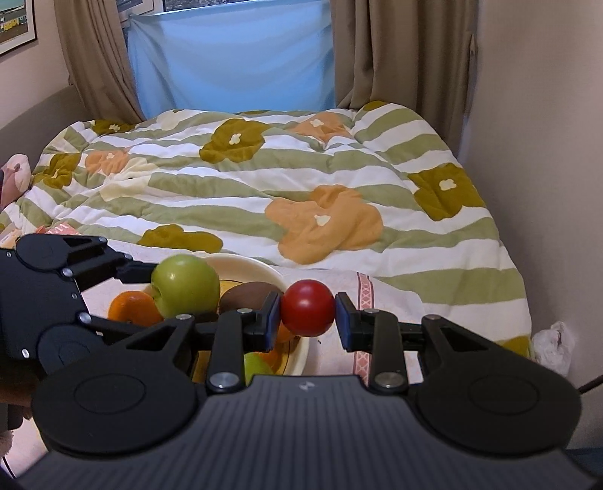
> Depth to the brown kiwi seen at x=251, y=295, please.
About 26.2cm
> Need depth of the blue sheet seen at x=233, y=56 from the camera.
About 118.8cm
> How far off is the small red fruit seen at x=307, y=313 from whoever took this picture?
About 12.9cm
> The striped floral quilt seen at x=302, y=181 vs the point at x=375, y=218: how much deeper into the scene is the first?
About 11.5cm
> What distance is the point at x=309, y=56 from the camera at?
About 118.3cm
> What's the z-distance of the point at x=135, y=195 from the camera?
About 78.2cm
